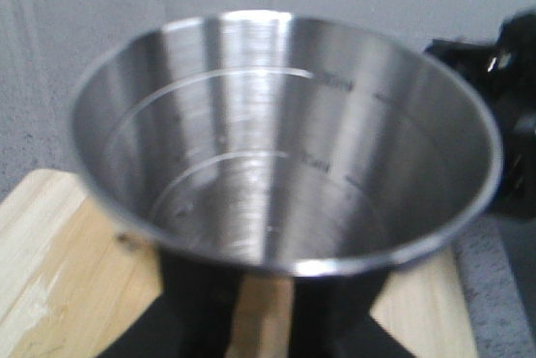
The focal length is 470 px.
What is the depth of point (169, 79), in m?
0.102
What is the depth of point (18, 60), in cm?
50.3
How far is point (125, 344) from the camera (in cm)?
6.6
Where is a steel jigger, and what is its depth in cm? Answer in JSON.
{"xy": [284, 142], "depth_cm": 12.0}
